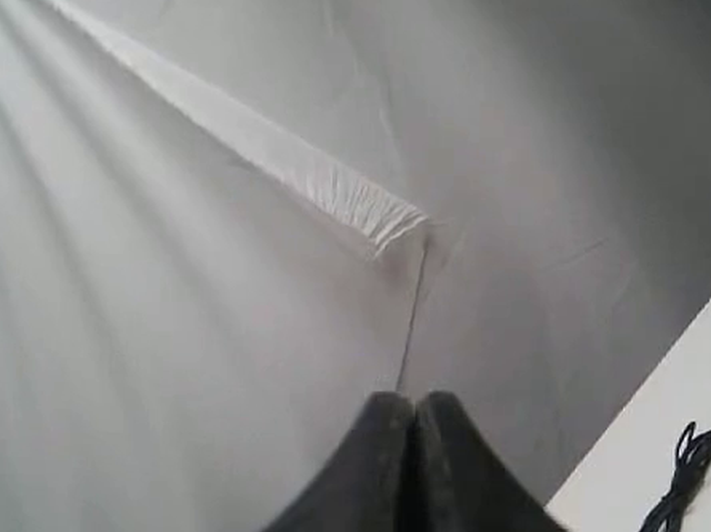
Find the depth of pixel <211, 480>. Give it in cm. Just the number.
115.3
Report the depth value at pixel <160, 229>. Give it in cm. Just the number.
109.7
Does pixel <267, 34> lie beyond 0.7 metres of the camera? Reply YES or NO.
YES
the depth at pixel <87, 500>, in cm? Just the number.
117.6
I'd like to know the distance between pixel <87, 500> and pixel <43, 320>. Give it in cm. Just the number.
27.2
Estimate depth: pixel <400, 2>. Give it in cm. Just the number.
101.2
